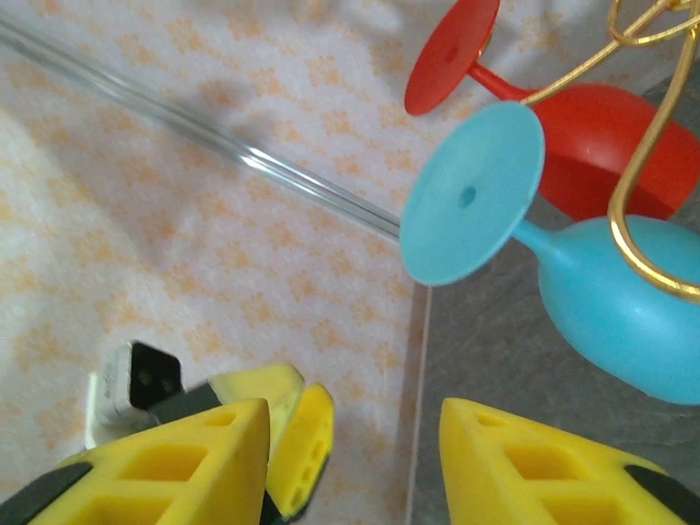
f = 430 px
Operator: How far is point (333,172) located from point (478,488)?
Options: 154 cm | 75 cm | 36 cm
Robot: 75 cm
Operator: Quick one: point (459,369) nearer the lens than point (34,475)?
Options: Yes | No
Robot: No
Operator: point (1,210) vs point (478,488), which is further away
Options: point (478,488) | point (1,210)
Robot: point (1,210)
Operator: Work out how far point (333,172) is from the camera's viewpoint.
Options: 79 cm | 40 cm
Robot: 79 cm
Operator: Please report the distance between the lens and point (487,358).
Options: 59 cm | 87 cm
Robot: 59 cm
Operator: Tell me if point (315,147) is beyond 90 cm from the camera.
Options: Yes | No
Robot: No
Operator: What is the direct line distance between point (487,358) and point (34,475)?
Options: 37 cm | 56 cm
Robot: 56 cm
